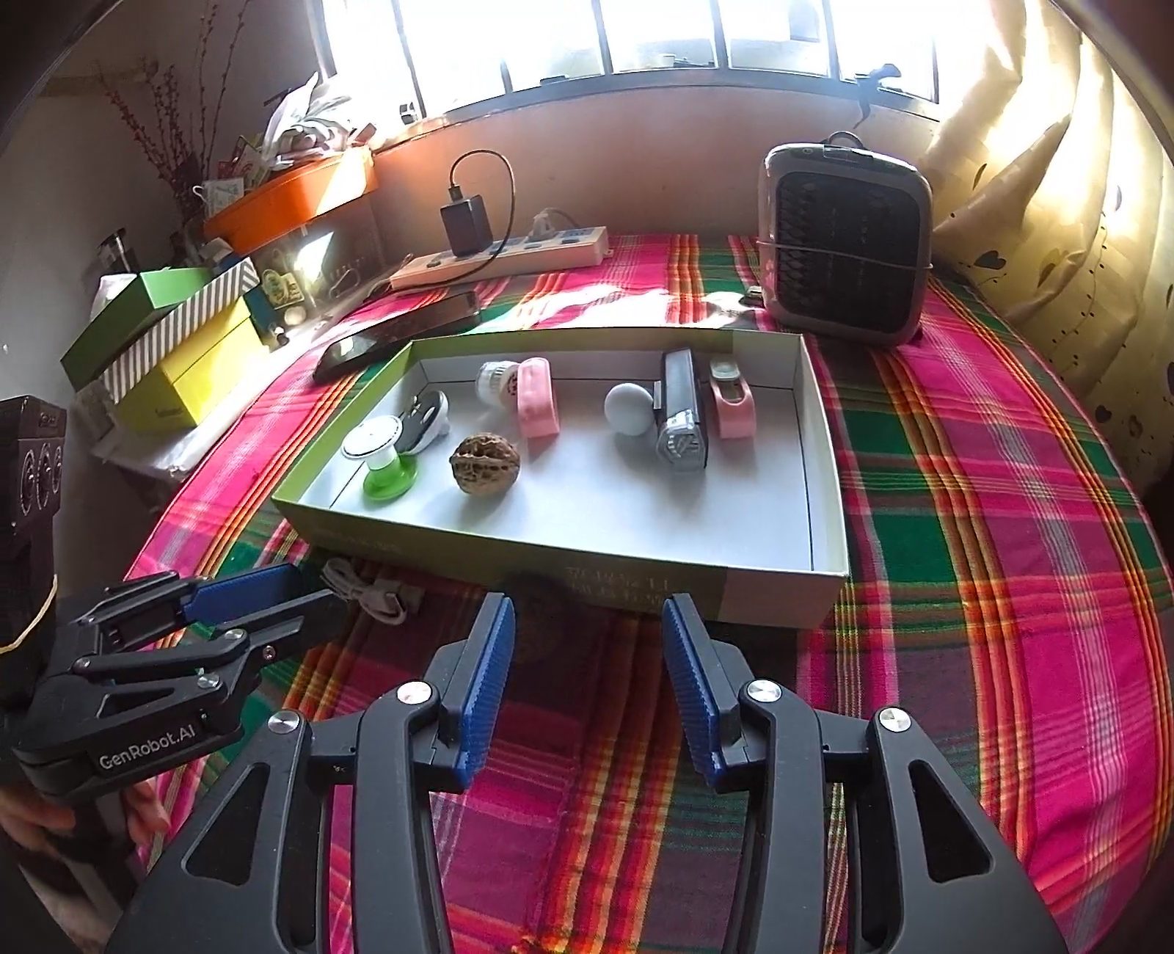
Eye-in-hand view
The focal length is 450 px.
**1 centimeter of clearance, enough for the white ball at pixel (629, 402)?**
nope

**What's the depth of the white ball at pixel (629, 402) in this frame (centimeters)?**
21.1 centimeters, roughly.

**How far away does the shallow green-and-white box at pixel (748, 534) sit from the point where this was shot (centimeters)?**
Its depth is about 17.3 centimeters.

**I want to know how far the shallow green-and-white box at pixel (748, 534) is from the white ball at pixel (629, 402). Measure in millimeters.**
83 millimeters or so.

